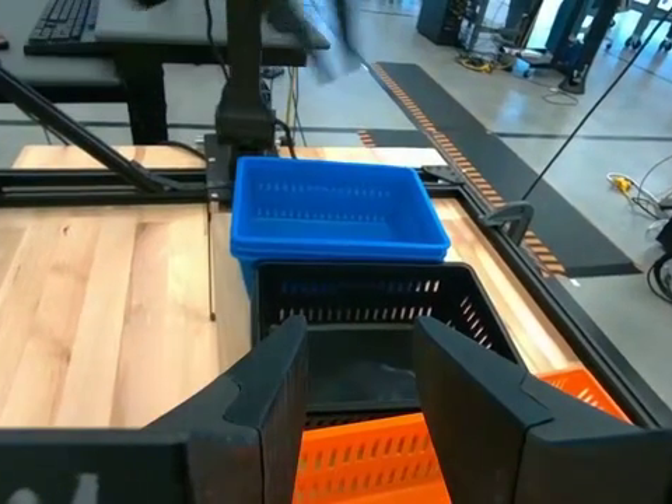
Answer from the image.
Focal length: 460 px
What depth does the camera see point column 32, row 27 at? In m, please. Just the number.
1.02

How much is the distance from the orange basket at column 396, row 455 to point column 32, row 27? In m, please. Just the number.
1.24

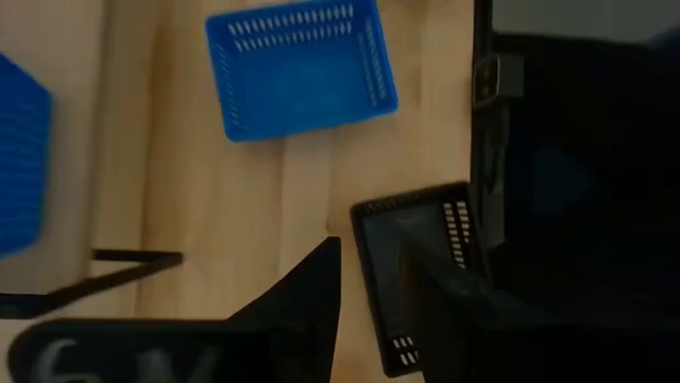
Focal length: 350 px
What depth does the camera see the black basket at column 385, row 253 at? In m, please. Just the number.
0.36

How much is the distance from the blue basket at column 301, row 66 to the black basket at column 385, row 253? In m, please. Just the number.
0.21

